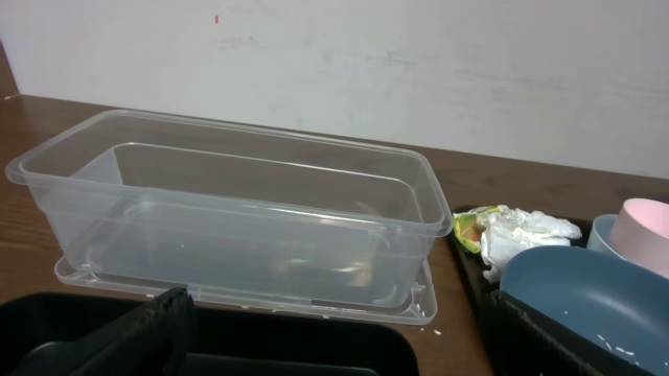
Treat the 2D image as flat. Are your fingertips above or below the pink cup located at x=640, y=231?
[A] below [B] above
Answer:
A
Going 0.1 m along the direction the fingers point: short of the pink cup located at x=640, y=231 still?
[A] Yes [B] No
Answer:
A
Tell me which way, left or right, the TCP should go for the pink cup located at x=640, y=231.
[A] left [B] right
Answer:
B
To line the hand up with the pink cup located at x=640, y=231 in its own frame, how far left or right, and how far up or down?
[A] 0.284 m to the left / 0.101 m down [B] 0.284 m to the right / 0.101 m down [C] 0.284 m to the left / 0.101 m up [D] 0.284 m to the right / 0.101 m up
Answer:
B
